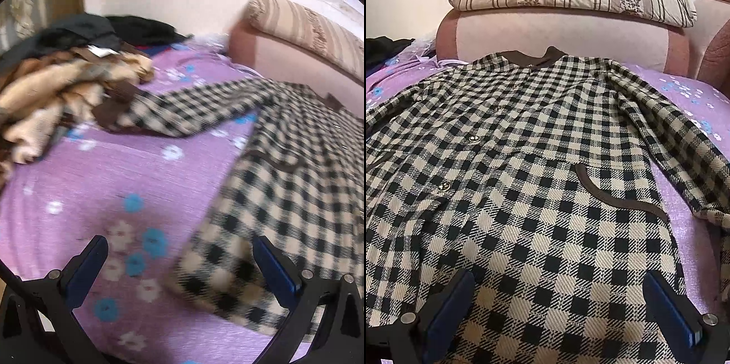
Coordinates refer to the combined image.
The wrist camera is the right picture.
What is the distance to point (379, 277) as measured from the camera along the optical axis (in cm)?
15.1

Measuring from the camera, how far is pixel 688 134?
9.49 inches

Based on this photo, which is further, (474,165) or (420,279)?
(474,165)

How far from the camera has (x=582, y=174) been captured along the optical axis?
0.807 ft

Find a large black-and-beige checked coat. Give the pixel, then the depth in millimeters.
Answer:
(533, 190), 231 millimeters

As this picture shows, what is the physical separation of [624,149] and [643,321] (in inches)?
8.41

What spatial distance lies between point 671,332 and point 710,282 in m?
0.143

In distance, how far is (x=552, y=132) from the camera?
0.310m

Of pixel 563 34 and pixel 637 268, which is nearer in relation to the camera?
pixel 637 268

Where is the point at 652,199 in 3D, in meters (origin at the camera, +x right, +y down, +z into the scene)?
(0.108, 0.017, 0.215)

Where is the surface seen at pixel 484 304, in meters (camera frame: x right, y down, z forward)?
(-0.049, 0.090, 0.145)

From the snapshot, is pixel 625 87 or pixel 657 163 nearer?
pixel 657 163

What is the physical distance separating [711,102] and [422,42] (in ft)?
3.199

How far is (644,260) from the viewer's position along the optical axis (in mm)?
166

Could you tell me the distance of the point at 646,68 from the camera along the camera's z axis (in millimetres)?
570

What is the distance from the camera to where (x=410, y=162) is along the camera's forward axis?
0.762ft

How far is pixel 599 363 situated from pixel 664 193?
0.646 feet

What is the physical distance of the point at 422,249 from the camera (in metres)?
0.168

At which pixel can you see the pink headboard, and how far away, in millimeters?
[555,37], 555 millimeters
